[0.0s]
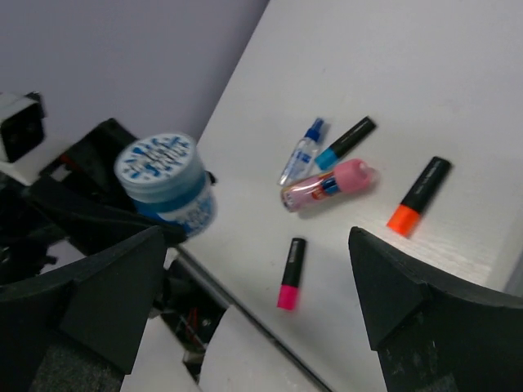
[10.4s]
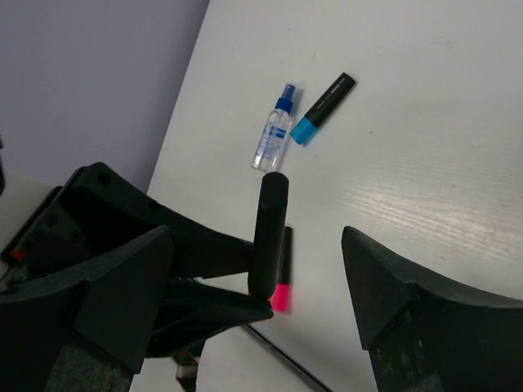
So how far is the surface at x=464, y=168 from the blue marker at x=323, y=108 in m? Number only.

0.179

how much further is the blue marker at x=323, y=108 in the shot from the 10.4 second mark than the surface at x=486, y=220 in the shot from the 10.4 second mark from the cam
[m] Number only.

0.133

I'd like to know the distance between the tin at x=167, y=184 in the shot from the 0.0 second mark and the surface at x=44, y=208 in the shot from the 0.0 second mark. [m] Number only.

0.097

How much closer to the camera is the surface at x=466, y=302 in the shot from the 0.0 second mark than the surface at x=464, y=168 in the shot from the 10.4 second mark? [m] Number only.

0.230

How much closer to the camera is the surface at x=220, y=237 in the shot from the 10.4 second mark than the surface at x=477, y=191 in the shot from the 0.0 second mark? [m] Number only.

0.163

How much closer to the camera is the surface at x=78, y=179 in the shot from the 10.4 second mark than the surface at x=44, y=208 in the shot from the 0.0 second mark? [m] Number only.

0.065

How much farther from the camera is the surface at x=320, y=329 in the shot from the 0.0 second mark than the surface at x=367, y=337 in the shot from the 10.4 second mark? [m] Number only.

0.309

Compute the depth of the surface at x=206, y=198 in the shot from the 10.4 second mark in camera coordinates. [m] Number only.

0.557

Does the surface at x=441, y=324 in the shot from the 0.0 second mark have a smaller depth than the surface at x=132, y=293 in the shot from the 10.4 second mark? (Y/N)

Y

